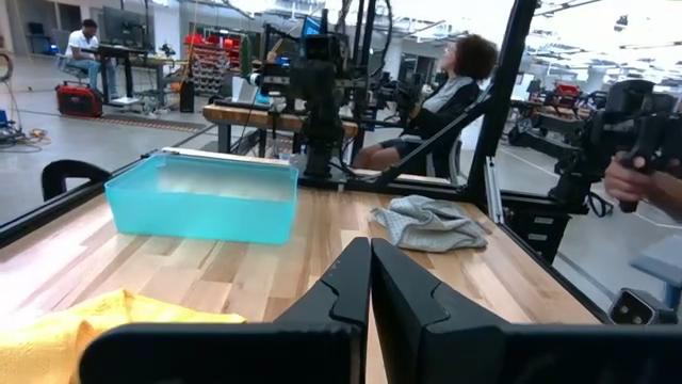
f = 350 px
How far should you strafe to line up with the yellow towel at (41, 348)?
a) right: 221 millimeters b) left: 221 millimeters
b) left: 221 millimeters

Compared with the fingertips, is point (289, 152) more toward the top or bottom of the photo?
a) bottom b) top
b) top

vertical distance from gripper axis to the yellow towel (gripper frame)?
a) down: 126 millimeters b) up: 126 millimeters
a) down: 126 millimeters

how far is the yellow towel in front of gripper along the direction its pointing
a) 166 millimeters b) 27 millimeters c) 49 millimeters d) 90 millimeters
d) 90 millimeters

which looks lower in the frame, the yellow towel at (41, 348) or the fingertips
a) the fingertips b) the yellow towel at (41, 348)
b) the yellow towel at (41, 348)

